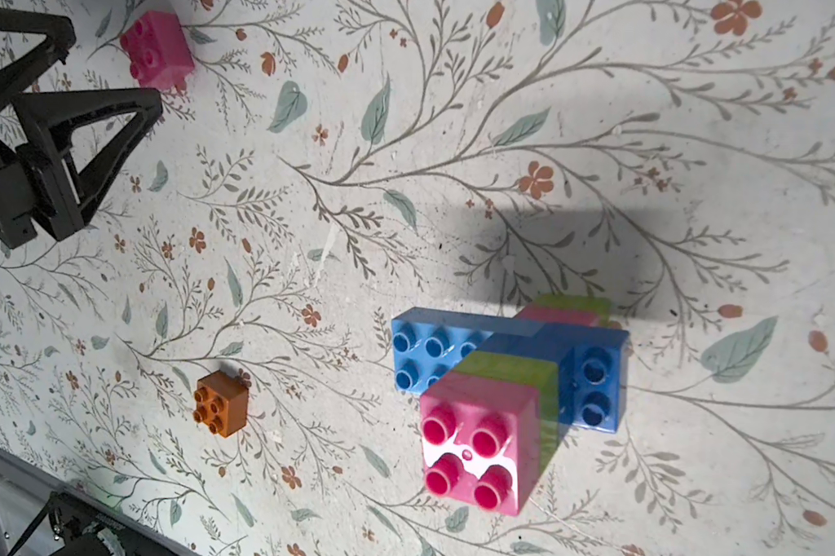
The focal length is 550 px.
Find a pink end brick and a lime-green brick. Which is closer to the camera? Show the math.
Pink end brick: pixel (152, 42), depth ~ 32.1 cm
Lime-green brick: pixel (527, 372), depth ~ 17.9 cm
Comparison: 17.9 < 32.1
Closer: lime-green brick
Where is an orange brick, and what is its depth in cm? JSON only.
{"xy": [218, 392], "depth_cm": 38.2}
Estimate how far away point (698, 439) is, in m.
0.243
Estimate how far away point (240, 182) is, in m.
0.342
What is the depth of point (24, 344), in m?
0.558
